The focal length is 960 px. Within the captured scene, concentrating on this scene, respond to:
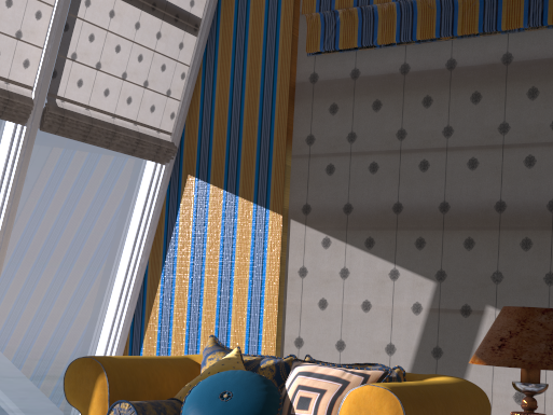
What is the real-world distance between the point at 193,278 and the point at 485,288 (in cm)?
213

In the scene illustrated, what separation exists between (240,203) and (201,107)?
2.68 feet

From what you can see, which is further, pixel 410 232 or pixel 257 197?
pixel 257 197

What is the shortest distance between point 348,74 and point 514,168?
4.32ft

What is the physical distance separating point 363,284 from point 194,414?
222cm

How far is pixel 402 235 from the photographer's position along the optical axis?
242 inches

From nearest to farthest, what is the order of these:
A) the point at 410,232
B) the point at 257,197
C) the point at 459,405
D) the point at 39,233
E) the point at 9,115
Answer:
1. the point at 459,405
2. the point at 9,115
3. the point at 410,232
4. the point at 257,197
5. the point at 39,233

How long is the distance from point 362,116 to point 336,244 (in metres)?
0.85

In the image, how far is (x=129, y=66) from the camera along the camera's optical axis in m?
6.48

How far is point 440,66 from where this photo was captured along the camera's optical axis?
617 cm

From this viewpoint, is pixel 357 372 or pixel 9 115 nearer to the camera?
pixel 357 372

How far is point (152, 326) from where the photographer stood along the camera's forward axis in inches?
276

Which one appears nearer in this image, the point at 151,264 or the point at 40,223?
the point at 151,264

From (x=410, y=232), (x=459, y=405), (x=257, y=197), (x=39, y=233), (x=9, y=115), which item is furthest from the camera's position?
(x=39, y=233)

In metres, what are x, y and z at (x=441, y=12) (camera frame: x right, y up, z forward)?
(1.02, 1.21, 6.14)

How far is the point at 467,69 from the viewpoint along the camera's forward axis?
608 cm

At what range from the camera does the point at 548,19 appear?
5801 millimetres

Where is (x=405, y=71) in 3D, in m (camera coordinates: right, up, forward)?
(0.83, 0.87, 6.29)

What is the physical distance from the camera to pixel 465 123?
6.04 metres

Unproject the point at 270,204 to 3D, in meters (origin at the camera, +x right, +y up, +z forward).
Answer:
(-0.05, 0.02, 6.63)

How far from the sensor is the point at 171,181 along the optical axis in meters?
7.08

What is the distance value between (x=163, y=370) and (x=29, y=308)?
26412 millimetres

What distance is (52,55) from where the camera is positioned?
5.83 meters
